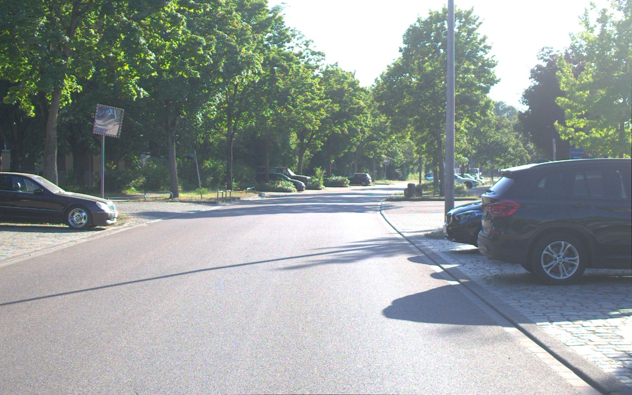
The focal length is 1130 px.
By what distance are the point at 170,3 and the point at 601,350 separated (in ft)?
75.0

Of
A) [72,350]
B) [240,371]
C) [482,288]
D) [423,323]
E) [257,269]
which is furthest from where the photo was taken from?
[257,269]

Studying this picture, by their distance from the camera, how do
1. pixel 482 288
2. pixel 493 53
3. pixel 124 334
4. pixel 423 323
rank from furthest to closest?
pixel 493 53 > pixel 482 288 > pixel 423 323 > pixel 124 334

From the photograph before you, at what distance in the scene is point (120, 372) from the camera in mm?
8615

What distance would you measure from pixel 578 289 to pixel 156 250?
9.47 meters

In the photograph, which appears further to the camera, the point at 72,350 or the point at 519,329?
the point at 519,329

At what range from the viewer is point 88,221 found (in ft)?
98.4

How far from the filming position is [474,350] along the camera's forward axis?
9.79 metres

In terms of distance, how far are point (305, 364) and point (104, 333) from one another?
2.47 metres

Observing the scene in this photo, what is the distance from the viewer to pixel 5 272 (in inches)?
700

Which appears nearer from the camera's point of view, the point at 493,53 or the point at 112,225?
the point at 112,225

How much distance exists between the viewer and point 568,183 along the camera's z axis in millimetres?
15306

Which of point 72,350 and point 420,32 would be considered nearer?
point 72,350

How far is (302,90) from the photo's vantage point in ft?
232

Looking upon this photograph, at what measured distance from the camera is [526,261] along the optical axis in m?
15.0

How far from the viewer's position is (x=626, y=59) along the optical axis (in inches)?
1524

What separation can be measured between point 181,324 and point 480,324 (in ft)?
9.91

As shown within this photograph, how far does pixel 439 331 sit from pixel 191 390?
3586 mm

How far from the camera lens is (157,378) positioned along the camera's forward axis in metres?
8.42

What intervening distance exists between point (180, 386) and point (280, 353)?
5.45 ft

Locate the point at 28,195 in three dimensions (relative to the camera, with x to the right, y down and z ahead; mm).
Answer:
(-7549, 43, 29792)

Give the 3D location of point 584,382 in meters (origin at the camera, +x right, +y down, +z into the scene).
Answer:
(2.03, 1.41, 8.47)

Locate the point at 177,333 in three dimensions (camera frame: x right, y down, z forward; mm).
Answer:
(-1280, 1309, 10609)
